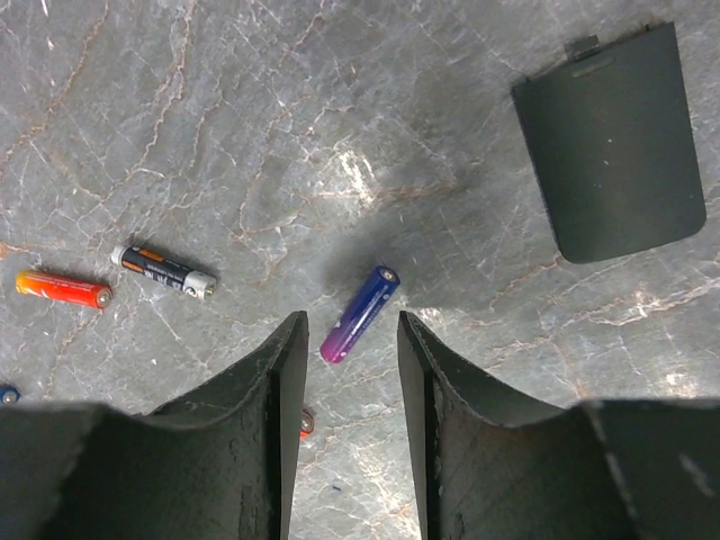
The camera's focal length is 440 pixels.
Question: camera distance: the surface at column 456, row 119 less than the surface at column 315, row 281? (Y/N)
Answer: Y

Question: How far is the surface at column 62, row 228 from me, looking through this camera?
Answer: Approximately 188 mm

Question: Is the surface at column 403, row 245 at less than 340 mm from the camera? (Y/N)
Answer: Y

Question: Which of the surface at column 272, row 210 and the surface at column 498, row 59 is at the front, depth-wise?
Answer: The surface at column 498, row 59

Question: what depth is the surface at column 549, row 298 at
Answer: Approximately 145 mm

